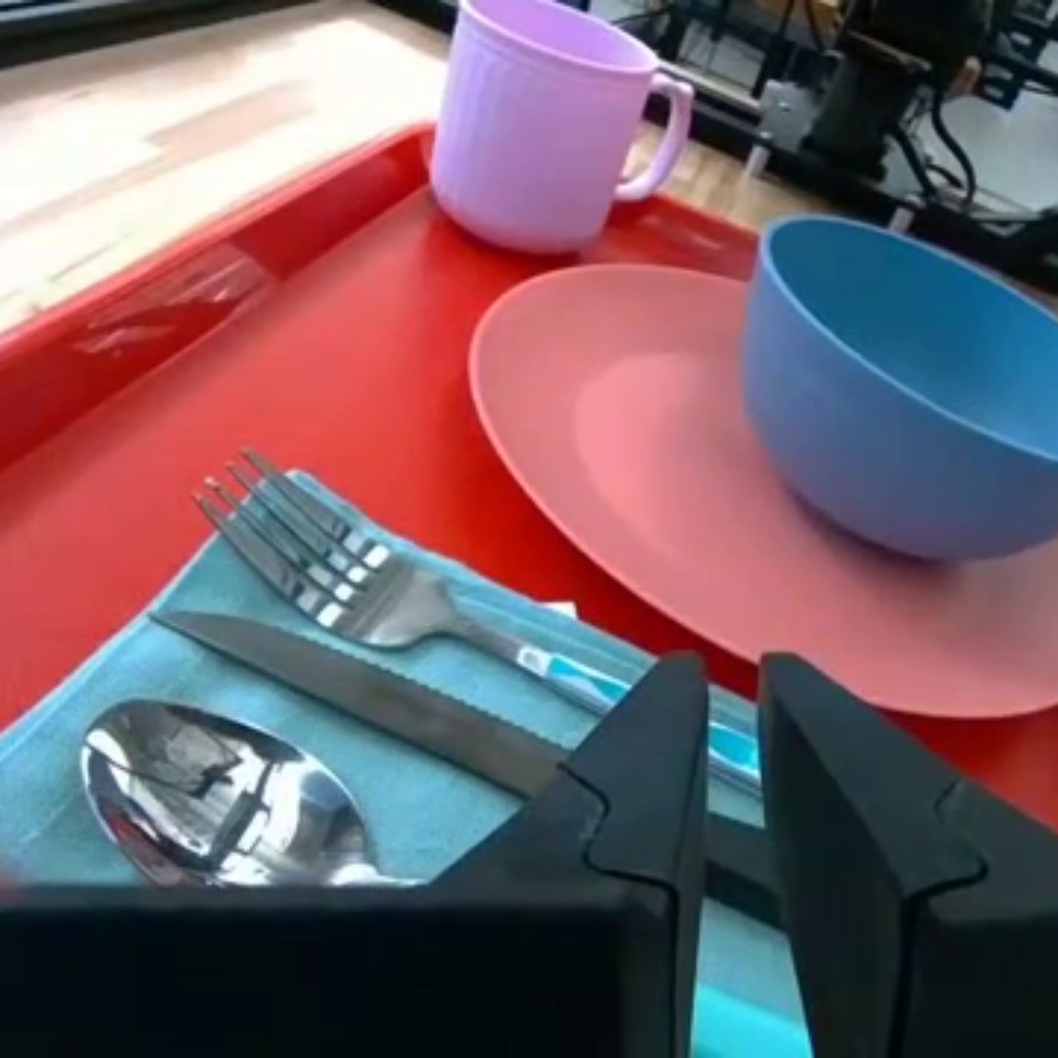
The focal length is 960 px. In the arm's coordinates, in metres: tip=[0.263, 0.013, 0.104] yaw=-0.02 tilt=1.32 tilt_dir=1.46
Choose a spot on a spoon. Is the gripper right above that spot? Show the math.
Spoon: pixel (227, 794)
Going straight down, the gripper lands: below the image
Gap right in the image ≈ -0.067 m
Gap up in the image ≈ 0.041 m
Image right, in the arm's axes = (cos(yaw), sin(yaw)) = (cos(-0.02), sin(-0.02)) = (1.000, -0.020)
Image up, in the arm's axes = (-sin(yaw), cos(yaw)) = (0.020, 1.000)
Move = gap right * image right + gap up * image up = -0.067 * (1.000, -0.020) + 0.041 * (0.020, 1.000) = (-0.066, 0.042) m
Target = tip + move = (0.263, 0.013) + (-0.066, 0.042) = (0.197, 0.055) m
Distance to move = sqrt((-0.066)^2 + 0.042^2) = 0.078 m
Lined up (within 0.02 m)? 0.078 >= 0.02, so no
